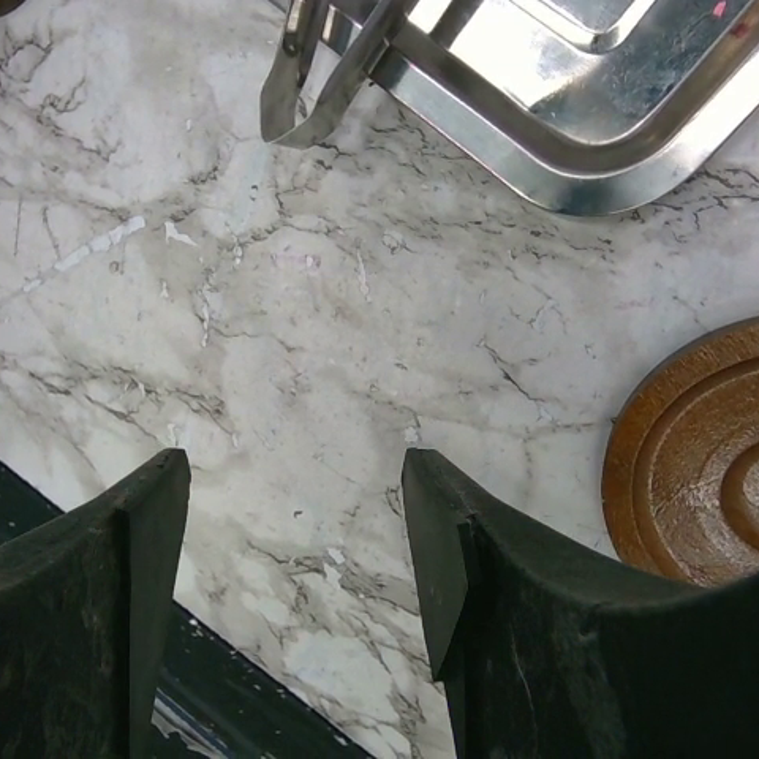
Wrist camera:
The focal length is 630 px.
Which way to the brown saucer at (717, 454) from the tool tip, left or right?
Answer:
right
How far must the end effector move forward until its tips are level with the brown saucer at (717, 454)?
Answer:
about 1.9 centimeters
